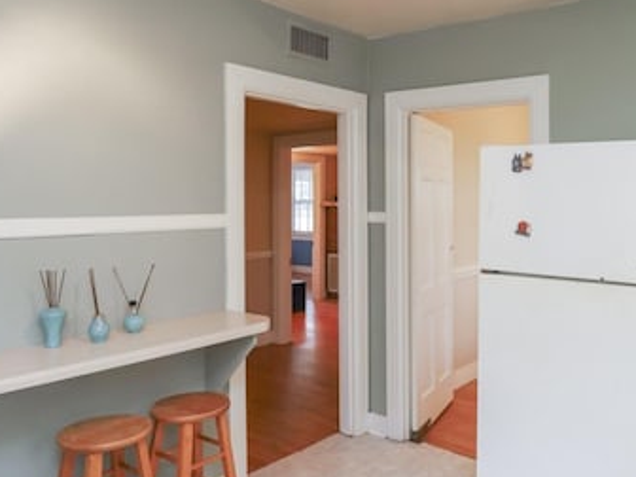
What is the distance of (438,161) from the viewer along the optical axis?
3.73 meters

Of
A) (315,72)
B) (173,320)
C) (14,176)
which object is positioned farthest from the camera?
(315,72)

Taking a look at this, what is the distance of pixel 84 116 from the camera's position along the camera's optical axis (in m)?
2.43

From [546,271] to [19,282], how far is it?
1.88 meters

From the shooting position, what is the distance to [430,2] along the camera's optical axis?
111 inches

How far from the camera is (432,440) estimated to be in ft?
11.7

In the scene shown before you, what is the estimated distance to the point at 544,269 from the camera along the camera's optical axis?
2021 millimetres

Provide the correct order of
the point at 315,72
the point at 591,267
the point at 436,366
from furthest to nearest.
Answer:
the point at 436,366 → the point at 315,72 → the point at 591,267

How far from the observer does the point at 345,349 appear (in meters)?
3.65

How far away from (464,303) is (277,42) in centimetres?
254

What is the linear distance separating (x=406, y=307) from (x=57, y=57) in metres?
2.18

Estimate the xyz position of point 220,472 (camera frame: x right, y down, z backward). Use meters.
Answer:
(-0.43, 1.11, -2.98)

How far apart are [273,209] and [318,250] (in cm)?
347

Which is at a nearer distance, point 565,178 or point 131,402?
point 565,178

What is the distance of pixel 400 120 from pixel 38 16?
1.86 meters

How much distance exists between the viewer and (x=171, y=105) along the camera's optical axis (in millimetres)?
2672

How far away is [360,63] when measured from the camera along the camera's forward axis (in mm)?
3524

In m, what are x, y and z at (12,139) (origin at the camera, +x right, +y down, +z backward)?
(-1.04, -0.36, -2.27)

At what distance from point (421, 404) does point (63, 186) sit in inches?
91.9

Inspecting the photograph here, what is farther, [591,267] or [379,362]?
[379,362]

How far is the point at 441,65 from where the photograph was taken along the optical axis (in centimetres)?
319

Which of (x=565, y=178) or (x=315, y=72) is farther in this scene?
(x=315, y=72)

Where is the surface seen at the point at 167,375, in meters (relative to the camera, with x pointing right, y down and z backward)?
(-0.63, 0.59, -2.76)
